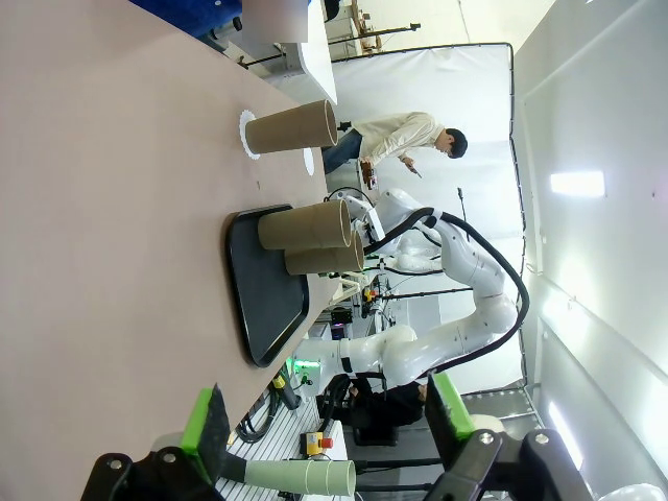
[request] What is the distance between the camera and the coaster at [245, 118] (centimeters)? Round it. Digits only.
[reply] 66
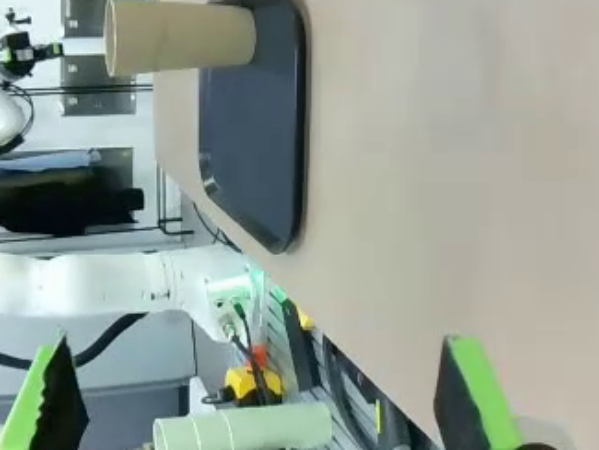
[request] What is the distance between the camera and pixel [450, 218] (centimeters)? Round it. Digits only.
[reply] 42
